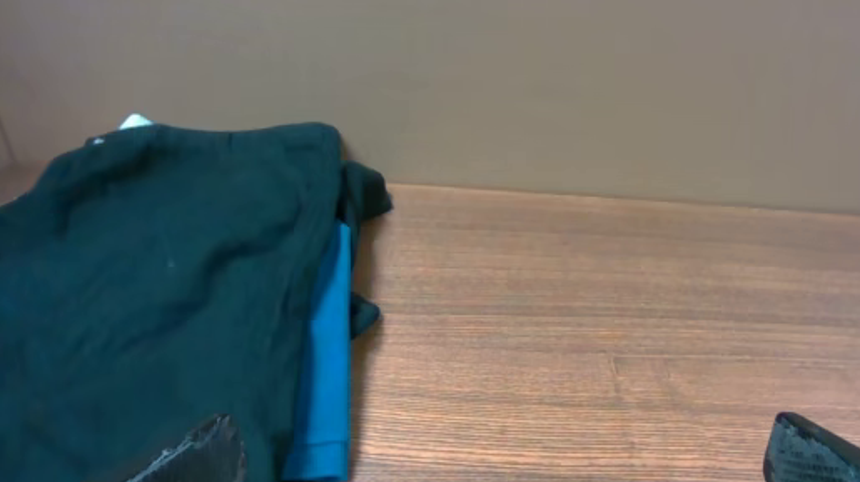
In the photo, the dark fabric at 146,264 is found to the left of the gripper.
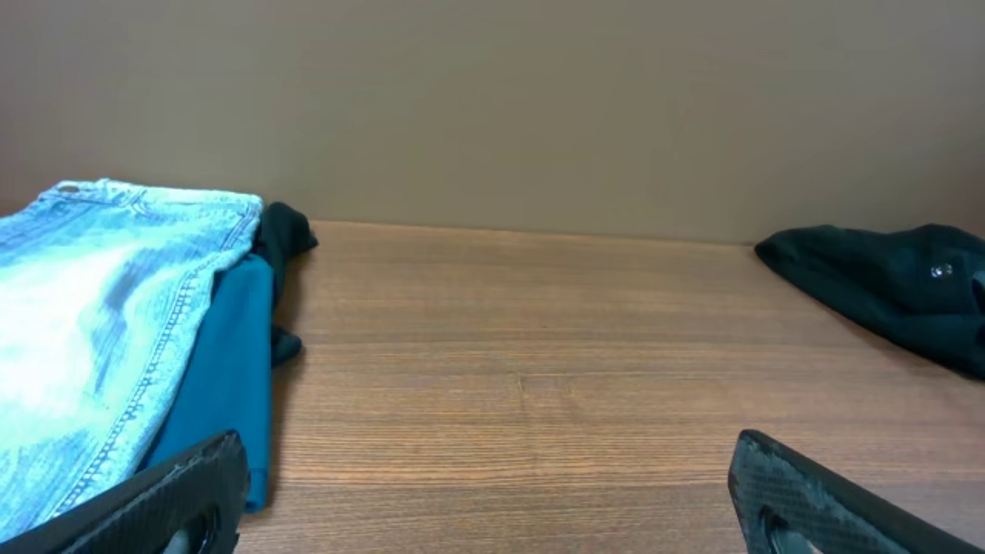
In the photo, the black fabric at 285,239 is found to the left of the gripper.
